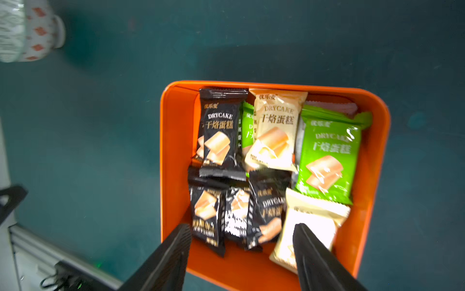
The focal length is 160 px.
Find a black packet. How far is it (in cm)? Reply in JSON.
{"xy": [268, 181], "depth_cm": 17.0}
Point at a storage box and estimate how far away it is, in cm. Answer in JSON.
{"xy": [246, 270], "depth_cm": 18.8}
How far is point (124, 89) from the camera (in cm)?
25.0
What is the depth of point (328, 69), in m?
0.164
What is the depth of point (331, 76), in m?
0.164
